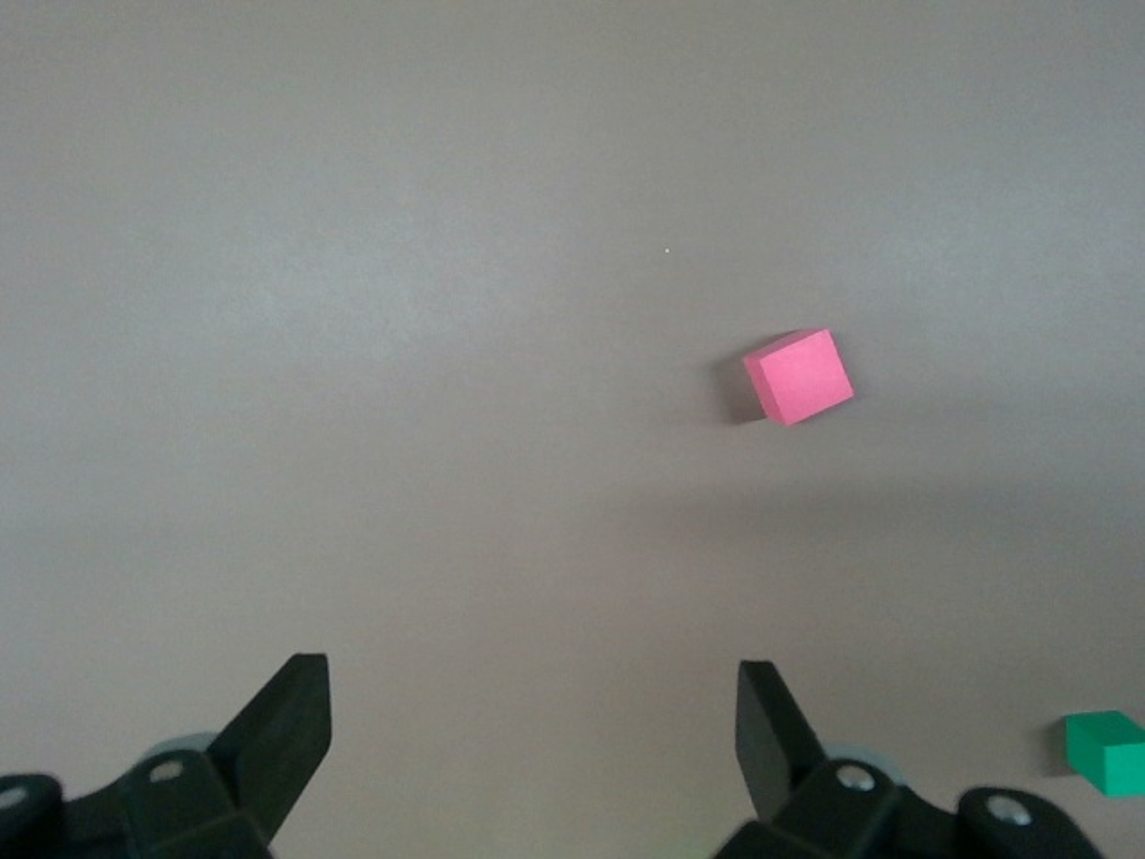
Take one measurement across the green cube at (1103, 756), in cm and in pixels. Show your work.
Physical size ≈ 7.0 cm
Edges: (1103, 713), (1103, 793)
Apparent size = 793 - 713 = 80 px
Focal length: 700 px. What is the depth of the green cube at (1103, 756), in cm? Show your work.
Depth = focal length · physical size / apparent size = 700 · 7.0 / 80 = 61.2 cm
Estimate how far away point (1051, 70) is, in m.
0.569
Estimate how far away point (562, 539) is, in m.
0.634
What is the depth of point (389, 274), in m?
0.602
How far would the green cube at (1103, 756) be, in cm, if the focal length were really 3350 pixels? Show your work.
Depth = focal length · physical size / apparent size = 3350 · 7.0 / 80 = 293.1 cm
